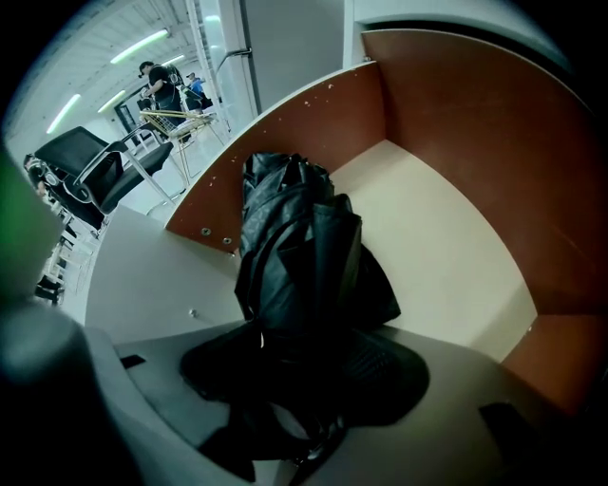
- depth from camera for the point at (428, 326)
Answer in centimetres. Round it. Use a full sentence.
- The photo places the point at (428, 326) at a depth of 8 cm.
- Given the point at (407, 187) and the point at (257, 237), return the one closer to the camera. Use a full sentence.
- Looking at the point at (407, 187) and the point at (257, 237), what sits nearer the lens is the point at (257, 237).
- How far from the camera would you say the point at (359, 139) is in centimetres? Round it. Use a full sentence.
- The photo places the point at (359, 139) at a depth of 13 cm.
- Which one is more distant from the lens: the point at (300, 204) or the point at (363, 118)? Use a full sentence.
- Comparing the point at (300, 204) with the point at (363, 118), the object at greater depth is the point at (363, 118).
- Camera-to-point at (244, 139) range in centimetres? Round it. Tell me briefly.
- The point at (244, 139) is at a depth of 9 cm.
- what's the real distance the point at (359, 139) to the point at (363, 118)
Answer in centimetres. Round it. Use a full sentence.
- The estimated distance from the point at (363, 118) to the point at (359, 139) is 2 cm.
